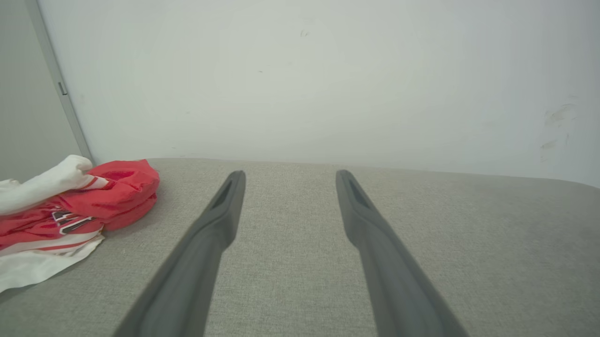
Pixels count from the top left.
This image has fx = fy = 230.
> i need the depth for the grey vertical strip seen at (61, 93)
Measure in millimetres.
604 mm
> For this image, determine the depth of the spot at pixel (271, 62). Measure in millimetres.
575 mm
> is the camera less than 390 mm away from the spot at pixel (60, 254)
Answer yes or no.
yes
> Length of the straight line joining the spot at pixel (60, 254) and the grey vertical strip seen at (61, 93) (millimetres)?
624 mm
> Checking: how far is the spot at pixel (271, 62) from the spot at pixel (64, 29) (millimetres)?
550 mm
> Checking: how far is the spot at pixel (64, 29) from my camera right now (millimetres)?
552 mm
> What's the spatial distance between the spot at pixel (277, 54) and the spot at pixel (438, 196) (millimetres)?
471 mm
